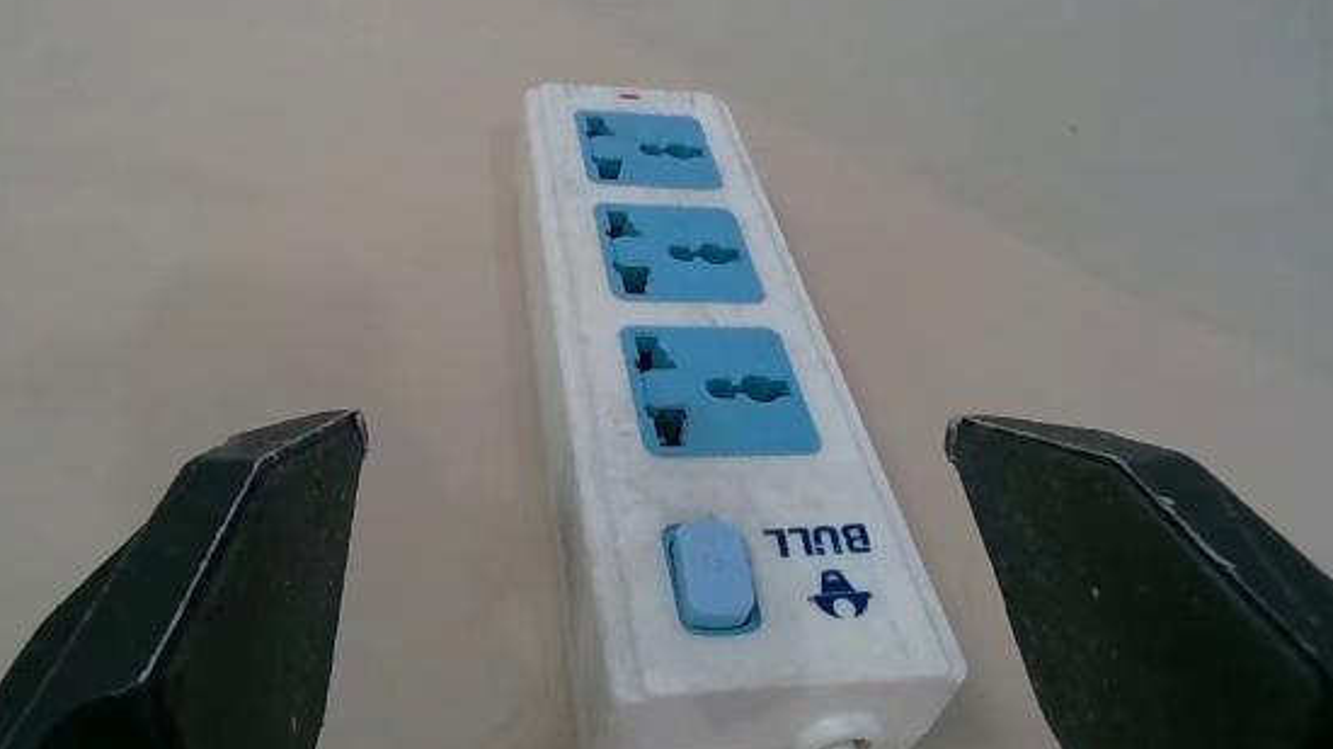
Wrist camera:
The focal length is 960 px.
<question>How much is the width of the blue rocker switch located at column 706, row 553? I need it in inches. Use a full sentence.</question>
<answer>The width of the blue rocker switch located at column 706, row 553 is 0.5 in.</answer>
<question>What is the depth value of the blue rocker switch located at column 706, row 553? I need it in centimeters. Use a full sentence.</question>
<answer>The blue rocker switch located at column 706, row 553 sits 14.9 cm from the camera.</answer>
